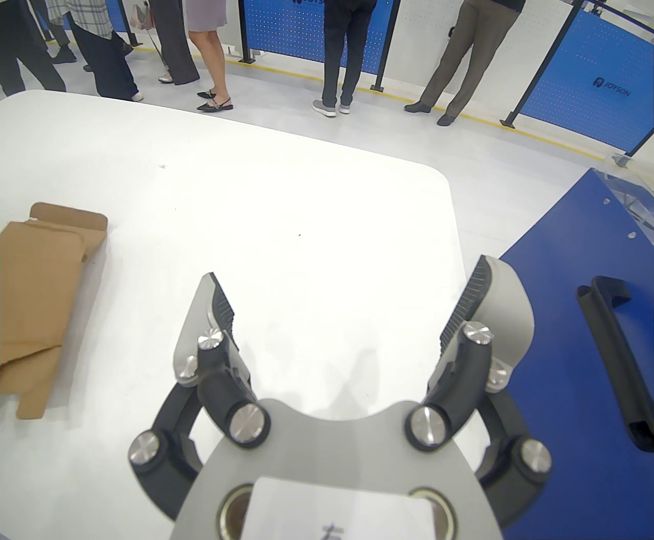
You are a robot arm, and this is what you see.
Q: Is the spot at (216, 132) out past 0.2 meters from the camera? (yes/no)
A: yes
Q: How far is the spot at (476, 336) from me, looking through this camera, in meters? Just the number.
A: 0.077
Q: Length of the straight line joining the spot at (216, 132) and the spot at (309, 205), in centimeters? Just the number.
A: 26.5
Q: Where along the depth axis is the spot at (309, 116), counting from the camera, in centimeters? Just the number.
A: 200.5
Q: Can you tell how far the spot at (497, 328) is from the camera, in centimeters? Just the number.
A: 8.1
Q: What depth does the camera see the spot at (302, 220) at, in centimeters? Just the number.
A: 34.7
